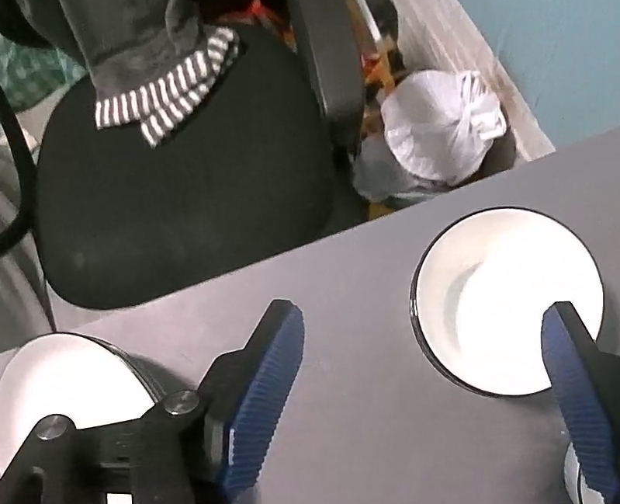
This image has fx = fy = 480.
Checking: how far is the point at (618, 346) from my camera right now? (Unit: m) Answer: 0.291 metres
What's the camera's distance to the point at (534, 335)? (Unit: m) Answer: 0.297 metres
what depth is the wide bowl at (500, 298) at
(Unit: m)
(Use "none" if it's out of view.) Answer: 0.308 metres
